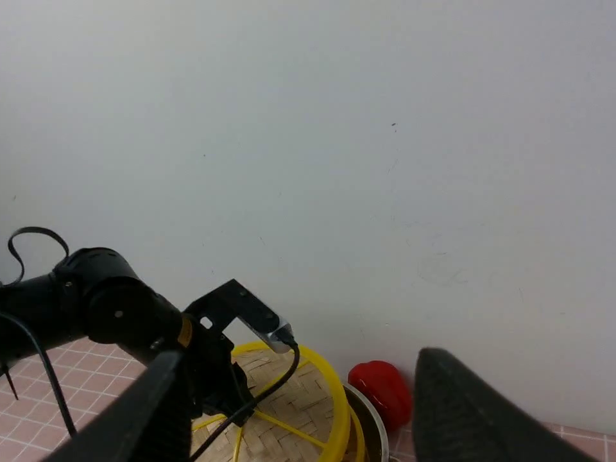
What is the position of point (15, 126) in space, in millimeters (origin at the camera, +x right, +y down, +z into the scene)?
(-464, -167, 910)

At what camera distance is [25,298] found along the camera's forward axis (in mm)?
445

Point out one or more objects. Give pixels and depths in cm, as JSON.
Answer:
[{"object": "red pepper", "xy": [379, 391], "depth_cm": 77.5}]

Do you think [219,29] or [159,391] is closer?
[159,391]

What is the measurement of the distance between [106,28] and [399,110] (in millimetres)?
396

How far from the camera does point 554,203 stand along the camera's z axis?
0.63m

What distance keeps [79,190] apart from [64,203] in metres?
0.06

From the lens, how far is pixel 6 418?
923mm

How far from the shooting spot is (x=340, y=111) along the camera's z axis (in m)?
0.67

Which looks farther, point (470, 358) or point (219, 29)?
point (470, 358)

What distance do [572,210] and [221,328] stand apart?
383 millimetres

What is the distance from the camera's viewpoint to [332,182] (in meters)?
0.72

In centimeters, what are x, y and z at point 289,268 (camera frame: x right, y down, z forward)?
(-2.7, 5.3, 82.2)

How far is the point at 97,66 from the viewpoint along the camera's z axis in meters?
0.78

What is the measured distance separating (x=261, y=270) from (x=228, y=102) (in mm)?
253

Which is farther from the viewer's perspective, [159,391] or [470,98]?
[470,98]

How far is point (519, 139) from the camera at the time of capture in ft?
1.99

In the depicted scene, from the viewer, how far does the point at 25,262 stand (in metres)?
1.10
